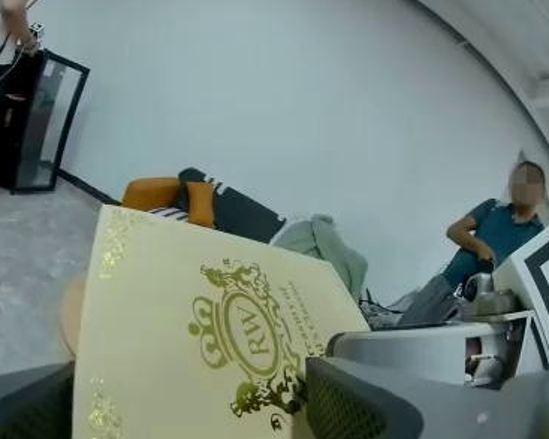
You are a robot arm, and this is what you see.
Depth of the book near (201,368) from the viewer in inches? 3.4 inches
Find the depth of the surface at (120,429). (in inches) 1.9 inches
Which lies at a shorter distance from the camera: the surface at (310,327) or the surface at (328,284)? the surface at (310,327)
